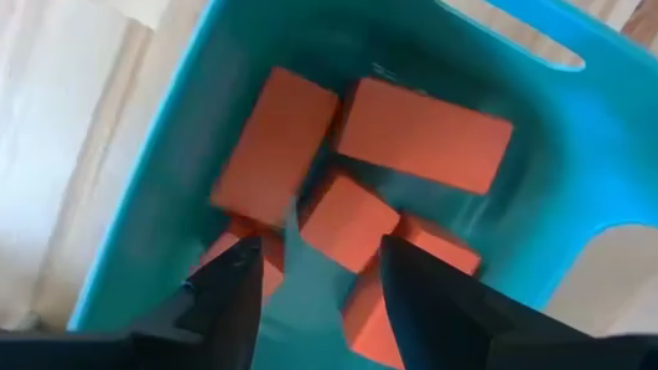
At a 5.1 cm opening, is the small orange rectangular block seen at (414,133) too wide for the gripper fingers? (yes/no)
No.
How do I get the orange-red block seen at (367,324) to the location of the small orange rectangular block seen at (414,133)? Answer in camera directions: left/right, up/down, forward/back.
1.3 cm to the right, 7.8 cm up, 2.3 cm back.
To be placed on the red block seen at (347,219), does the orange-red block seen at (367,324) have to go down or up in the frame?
Up.
